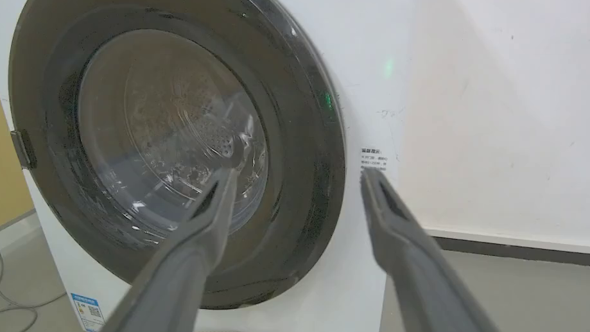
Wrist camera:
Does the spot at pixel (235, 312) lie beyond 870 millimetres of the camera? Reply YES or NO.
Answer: NO.
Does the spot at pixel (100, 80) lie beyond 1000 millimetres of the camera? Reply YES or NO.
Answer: NO.
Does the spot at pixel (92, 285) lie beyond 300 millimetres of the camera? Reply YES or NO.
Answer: YES.
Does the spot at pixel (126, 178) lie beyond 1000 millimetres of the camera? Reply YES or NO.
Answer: NO.
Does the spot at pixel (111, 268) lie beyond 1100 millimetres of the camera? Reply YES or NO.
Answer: NO.
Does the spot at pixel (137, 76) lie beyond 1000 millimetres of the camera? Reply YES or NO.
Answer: NO.
